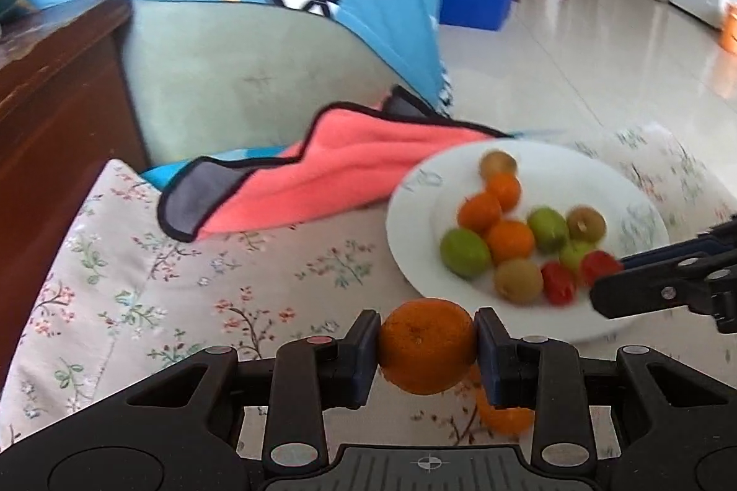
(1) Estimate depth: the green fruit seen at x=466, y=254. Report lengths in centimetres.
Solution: 28.3 centimetres.
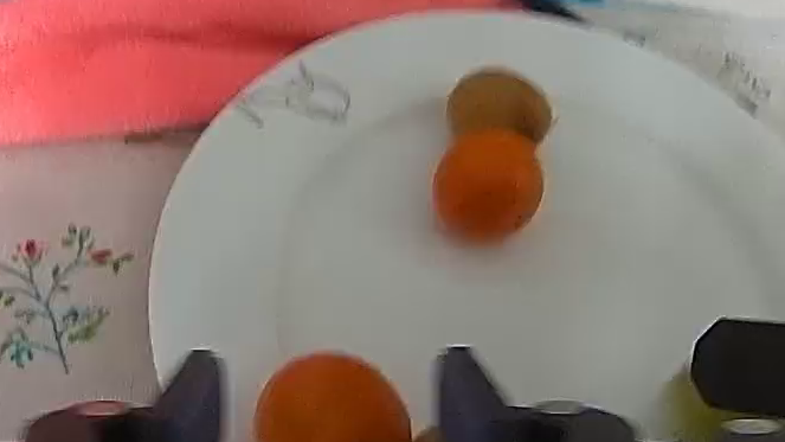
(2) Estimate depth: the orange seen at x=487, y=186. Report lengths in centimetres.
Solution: 22.6 centimetres.
